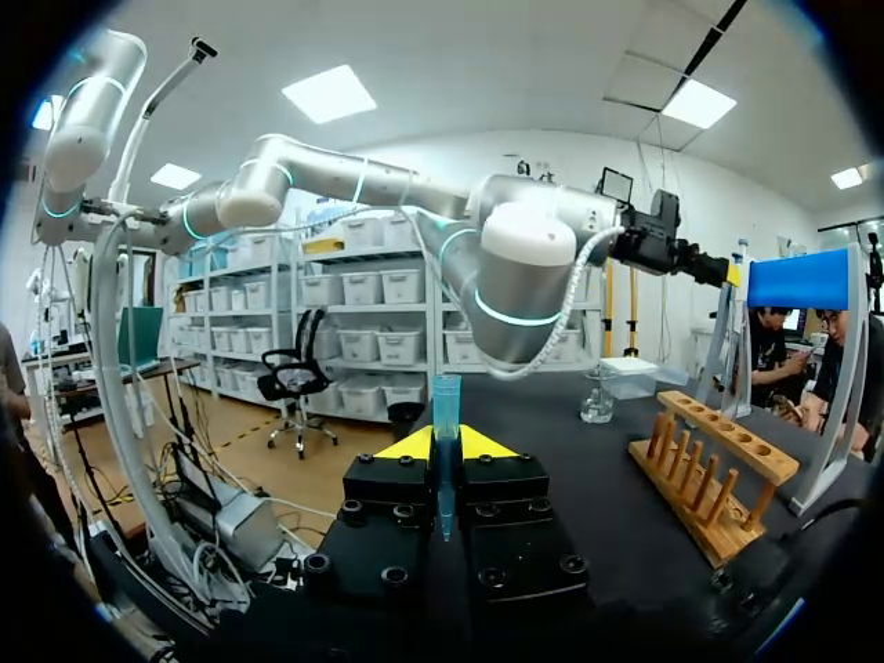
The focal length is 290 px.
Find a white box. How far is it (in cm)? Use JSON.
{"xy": [404, 283], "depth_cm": 200.1}
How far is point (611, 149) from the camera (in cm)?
214.4
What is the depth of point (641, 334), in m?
2.177
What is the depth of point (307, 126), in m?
2.039
